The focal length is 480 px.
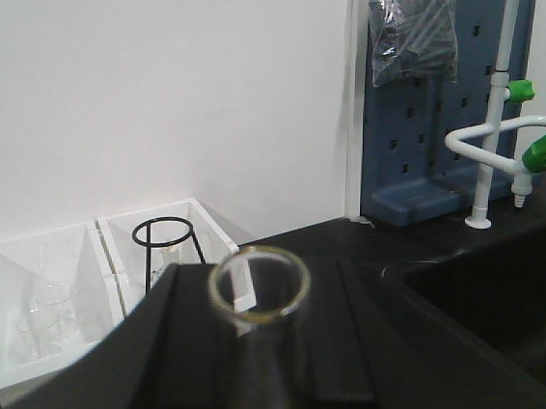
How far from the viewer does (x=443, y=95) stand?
91.9cm

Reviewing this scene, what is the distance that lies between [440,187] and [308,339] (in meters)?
0.924

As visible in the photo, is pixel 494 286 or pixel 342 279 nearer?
pixel 342 279

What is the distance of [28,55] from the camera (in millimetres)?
590

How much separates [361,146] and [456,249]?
24.2 cm

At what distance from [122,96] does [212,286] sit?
62.8 centimetres

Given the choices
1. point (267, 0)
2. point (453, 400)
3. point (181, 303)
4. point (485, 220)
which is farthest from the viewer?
point (485, 220)

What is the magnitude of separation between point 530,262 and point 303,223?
419 millimetres

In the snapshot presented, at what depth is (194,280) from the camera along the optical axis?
0.105 m

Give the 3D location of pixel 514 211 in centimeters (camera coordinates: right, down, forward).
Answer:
(46.8, 1.3, 95.2)

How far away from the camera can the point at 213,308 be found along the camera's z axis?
3.60 inches

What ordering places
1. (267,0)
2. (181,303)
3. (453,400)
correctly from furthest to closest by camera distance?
(267,0) → (181,303) → (453,400)

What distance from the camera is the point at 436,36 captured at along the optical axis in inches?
30.64

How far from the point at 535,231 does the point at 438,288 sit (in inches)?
9.39

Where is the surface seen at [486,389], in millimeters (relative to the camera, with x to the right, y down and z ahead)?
(235, 203, 551)

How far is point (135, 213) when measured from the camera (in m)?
0.734

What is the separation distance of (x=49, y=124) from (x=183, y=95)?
0.192 m

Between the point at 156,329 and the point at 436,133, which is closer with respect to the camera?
the point at 156,329

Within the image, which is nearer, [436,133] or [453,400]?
[453,400]

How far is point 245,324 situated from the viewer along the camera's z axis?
8.3 cm

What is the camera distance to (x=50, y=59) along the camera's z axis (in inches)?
23.77

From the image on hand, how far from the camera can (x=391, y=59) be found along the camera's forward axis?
0.749 meters

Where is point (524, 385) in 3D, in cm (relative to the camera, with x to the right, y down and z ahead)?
(28.0, 20.1, 56.0)
